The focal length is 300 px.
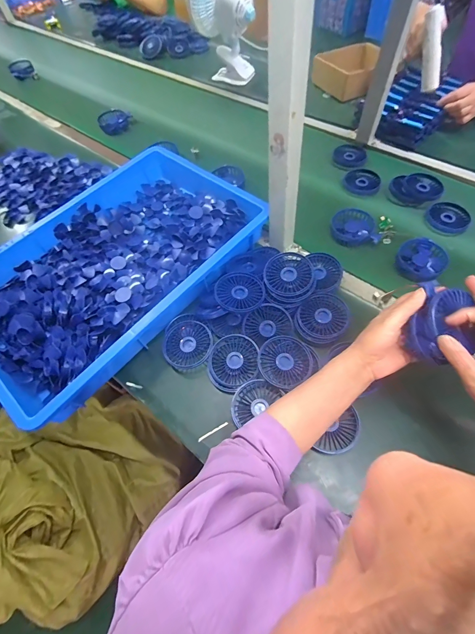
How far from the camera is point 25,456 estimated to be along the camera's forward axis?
3.056ft

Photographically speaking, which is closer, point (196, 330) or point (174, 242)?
point (196, 330)

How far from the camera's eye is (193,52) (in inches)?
41.42

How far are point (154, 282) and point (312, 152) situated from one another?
0.541 m

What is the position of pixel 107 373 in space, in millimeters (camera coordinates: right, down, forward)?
(-218, 94, 507)

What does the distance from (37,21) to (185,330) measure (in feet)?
6.335

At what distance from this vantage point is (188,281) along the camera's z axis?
55.8 cm

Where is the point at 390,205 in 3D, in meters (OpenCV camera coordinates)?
(0.351, -0.256, 0.690)

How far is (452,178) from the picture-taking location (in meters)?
0.701

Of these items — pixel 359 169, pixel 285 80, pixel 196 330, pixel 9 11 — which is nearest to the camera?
pixel 285 80

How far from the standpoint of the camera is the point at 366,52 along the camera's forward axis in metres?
0.992

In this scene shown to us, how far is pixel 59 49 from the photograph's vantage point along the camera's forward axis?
1172 millimetres

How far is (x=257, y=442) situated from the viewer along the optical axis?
37.1cm

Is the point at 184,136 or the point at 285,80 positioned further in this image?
the point at 184,136

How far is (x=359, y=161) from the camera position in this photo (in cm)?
75.0

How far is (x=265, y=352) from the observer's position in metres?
0.502

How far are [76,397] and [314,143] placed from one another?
798 mm

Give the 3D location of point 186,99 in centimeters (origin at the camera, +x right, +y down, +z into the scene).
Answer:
(-18.3, -78.5, 109.2)

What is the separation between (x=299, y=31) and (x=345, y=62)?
0.883 m

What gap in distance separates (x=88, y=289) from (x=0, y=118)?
787mm

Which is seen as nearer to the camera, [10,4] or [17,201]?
[17,201]

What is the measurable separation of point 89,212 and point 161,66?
2.654 feet

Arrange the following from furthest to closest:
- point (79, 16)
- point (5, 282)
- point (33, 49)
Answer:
point (79, 16), point (33, 49), point (5, 282)
